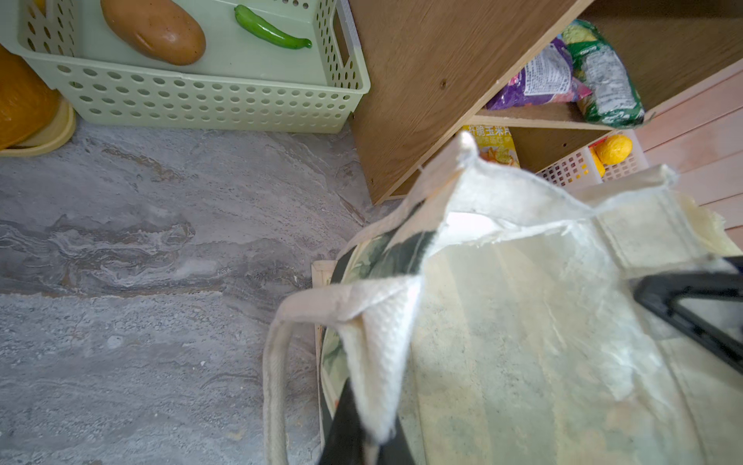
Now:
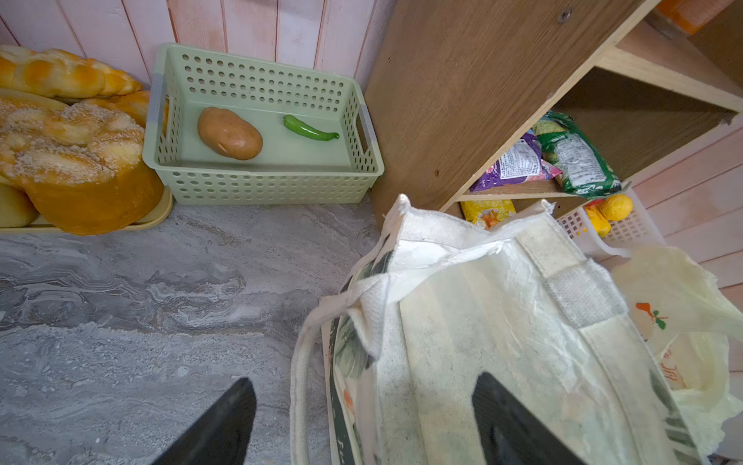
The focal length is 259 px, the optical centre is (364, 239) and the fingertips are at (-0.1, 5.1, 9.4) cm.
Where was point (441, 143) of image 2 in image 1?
[451, 39]
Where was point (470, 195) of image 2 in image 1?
[483, 117]
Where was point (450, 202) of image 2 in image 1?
[457, 125]
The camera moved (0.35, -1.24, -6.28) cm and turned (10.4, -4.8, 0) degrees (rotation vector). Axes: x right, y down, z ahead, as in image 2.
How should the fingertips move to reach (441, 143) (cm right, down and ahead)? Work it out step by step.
Match in image 1: (451, 39)
Lens distortion: small
Corrected for the turn = (451, 39) rotated by (-10.4, 4.8, 0) degrees = (465, 101)
Disparity in y = 101 - 143 = -42 px
Pixels from centre = 101 - 239 = -138 px
Depth = (focal length · move down - pixels from centre · move ahead) / disparity = (259 · (-1.24) - (-138) · (-6.28)) / (-42) = (-321.16 - 866.64) / (-42) = -1187.8 / (-42) = 28.3 cm
Right of the camera ≈ 8.5 cm
Down from the camera ≈ -9.8 cm
From the fingertips = (right, down, depth) - fingertips = (8.5, -9.8, 28.3) - (-0.1, 5.1, 9.4) = (8.6, -14.9, 18.9) cm
If I closed now, would that point be between the fingertips? no
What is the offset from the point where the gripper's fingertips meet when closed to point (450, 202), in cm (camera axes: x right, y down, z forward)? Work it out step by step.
Match in image 1: (457, 125)
Lens distortion: small, but non-square pixels can throw off triangulation
Depth ≈ 29.4 cm
Right of the camera ≈ 9.8 cm
Down from the camera ≈ -4.0 cm
From the fingertips = (right, down, depth) - fingertips = (9.8, -4.0, 29.4) - (-0.1, 5.1, 9.4) = (9.9, -9.1, 20.0) cm
If I closed now, would that point be between the fingertips? no
